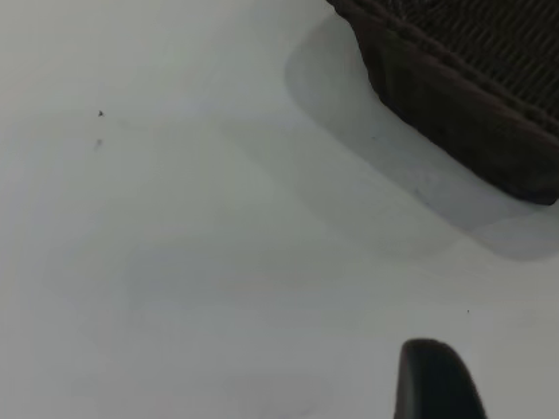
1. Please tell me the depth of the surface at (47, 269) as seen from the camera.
I'd estimate 448 mm.
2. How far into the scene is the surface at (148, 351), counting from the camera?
Somewhere near 430 mm.
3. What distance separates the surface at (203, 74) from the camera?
Looks like 512 mm.
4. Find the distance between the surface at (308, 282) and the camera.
Around 453 mm.
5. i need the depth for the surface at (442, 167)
Depth: 490 mm.
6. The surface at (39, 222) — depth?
It's about 461 mm away.
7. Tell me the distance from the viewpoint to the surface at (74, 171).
It's roughly 476 mm from the lens.
